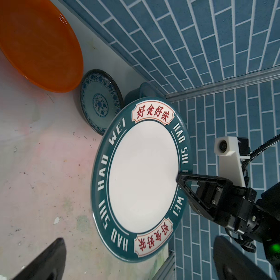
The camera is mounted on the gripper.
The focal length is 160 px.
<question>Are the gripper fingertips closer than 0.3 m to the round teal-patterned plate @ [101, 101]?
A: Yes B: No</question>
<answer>B</answer>
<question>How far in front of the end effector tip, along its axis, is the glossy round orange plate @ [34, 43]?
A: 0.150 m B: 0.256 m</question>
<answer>B</answer>
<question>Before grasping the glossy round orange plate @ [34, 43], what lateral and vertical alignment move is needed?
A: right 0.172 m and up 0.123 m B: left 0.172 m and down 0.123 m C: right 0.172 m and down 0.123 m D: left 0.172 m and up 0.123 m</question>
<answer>D</answer>
